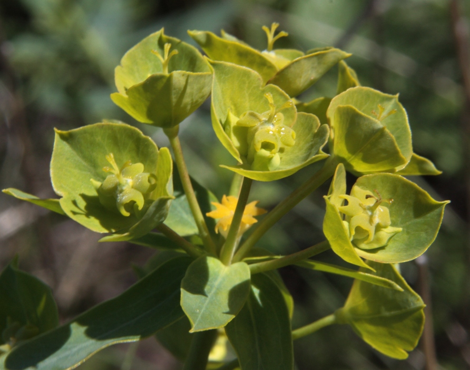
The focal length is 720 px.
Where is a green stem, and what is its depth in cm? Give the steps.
Pixel: (189, 189)
Edges: (169, 128), (212, 253)
Size in the image = √((212 − 169)² + (253 − 128)²) = 132 px
Physical size ≈ 1.8 cm
Depth = focal length × physical size / size in the image = 720 × 1.8 / 132 = 9.8 cm
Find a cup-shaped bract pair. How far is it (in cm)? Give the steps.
Pixel: (270, 59)
Edges: (189, 34), (327, 70)
Size in the image = √((327 − 189)² + (70 − 34)²) = 143 px
Physical size ≈ 2.0 cm
Depth = focal length × physical size / size in the image = 720 × 2.0 / 143 = 10.1 cm
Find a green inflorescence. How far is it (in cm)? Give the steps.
Pixel: (266, 136)
Edges: (263, 170), (270, 93)
Size in the image = √((270 − 263)² + (170 − 93)²) = 77 px
Physical size ≈ 1.0 cm
Depth = focal length × physical size / size in the image = 720 × 1.0 / 77 = 9.4 cm
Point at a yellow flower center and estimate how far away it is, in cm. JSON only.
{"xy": [368, 219], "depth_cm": 9.1}
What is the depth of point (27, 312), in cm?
11.1
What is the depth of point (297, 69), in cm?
9.9
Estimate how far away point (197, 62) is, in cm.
10.2
